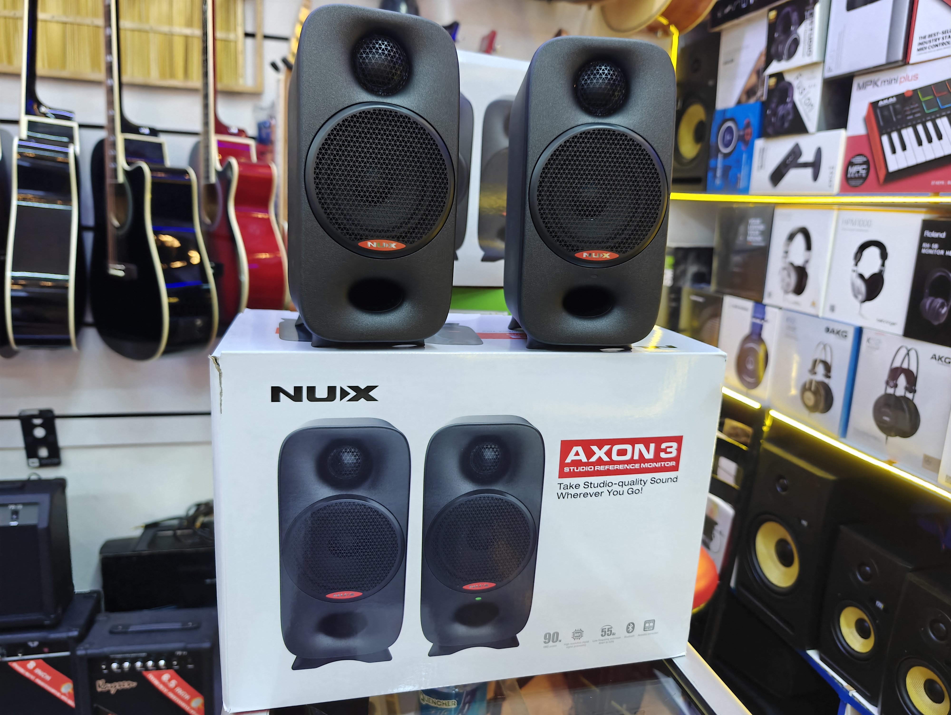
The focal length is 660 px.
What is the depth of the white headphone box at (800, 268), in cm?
146.2
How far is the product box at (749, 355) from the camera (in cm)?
163.6
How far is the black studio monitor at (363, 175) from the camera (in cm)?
50.9
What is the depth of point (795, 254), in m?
1.41
